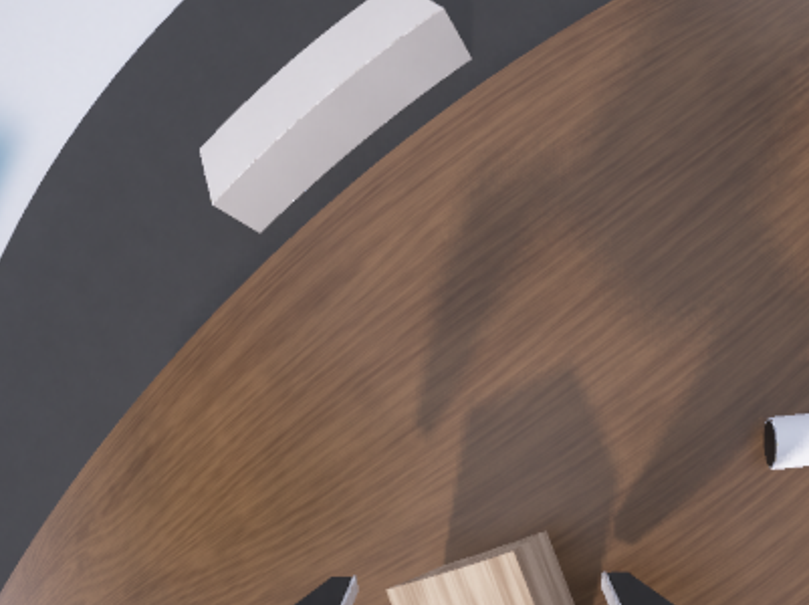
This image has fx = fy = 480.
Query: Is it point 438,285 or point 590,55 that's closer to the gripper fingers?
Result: point 438,285
